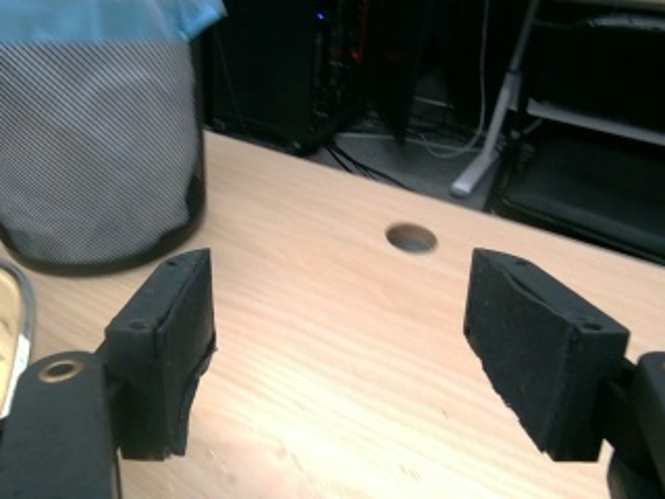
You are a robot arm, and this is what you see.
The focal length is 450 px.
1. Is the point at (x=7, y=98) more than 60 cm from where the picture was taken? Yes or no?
No
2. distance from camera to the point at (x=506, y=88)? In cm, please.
Estimated at 183.8 cm.
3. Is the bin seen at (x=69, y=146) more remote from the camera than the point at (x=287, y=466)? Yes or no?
Yes
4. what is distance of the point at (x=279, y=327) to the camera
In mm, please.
The depth is 338 mm.
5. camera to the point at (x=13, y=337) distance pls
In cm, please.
Depth: 17.2 cm.
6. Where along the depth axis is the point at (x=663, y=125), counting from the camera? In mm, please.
Depth: 1361 mm.
